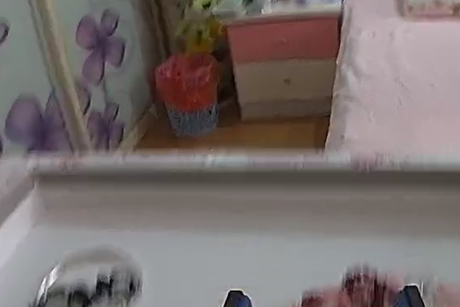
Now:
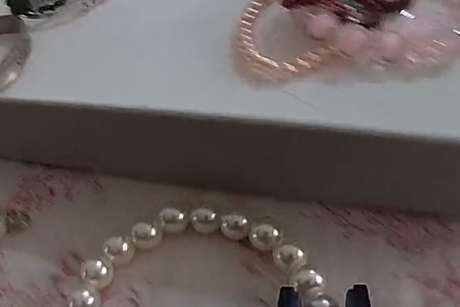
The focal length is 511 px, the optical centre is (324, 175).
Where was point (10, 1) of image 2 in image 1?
out of view
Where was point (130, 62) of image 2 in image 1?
out of view
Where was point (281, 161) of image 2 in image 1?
out of view
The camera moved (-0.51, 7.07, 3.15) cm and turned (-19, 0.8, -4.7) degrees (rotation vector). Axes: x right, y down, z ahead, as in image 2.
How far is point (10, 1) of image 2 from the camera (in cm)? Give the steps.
In image 1: out of view, so can't triangulate
Depth ≈ 21.1 cm
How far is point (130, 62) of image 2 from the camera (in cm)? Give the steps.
In image 1: out of view, so can't triangulate
Depth ≈ 19.5 cm
